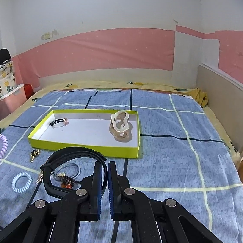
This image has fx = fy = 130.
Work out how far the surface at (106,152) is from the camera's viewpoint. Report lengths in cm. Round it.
about 27 cm
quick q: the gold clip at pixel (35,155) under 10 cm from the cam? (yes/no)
no
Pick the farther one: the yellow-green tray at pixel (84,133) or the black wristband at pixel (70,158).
the yellow-green tray
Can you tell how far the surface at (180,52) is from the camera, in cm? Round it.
about 118 cm
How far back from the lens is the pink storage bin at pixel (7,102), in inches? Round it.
about 40 in
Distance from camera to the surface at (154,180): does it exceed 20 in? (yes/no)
no
